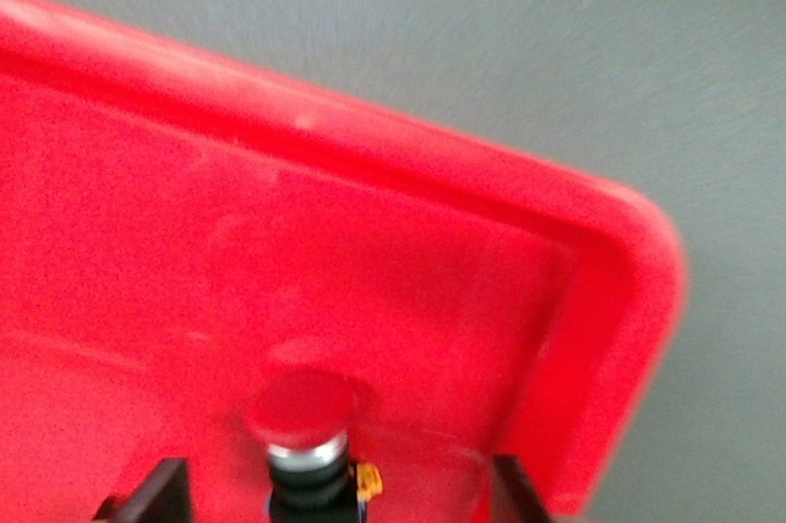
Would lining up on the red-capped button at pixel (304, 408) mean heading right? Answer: No
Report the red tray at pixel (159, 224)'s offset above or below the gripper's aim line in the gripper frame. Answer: Up by 3.2 inches
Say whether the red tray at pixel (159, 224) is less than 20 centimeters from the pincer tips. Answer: Yes
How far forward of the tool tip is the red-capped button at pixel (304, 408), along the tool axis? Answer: 1.3 inches
